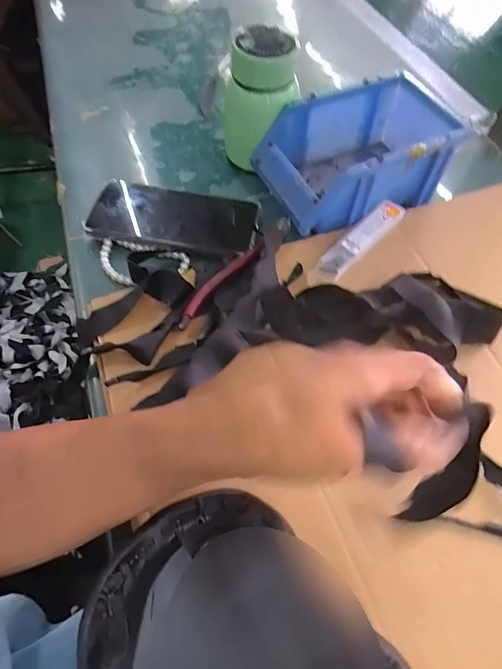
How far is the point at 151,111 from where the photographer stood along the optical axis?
61.4 centimetres

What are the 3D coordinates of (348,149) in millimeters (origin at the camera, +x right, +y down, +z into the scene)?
(115, -219, 471)

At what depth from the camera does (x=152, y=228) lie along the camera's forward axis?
387mm

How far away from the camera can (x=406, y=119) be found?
0.46 meters

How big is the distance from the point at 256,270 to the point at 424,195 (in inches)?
8.18

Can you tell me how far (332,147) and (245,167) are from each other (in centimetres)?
10.3

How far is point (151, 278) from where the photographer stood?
0.33 meters

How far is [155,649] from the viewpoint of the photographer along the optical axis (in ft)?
0.64

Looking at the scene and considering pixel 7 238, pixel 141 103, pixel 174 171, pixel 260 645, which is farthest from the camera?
pixel 7 238

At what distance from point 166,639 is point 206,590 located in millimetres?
30

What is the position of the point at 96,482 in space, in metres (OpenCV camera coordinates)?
(-0.078, 0.074, 0.201)

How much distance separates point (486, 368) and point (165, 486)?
26.0cm

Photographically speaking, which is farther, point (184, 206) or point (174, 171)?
point (174, 171)

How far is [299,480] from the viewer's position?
17.4 cm

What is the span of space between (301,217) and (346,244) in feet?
0.16

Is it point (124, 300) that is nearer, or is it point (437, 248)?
point (124, 300)

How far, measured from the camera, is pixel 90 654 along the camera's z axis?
0.18 metres

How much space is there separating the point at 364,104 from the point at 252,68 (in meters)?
0.13

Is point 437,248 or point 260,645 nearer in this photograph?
point 260,645

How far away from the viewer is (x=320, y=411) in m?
0.17

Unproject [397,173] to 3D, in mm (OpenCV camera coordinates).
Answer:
(136, -150, 371)

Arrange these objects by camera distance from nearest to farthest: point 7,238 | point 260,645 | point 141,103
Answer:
point 260,645 < point 141,103 < point 7,238

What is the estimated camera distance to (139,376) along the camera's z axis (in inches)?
11.95
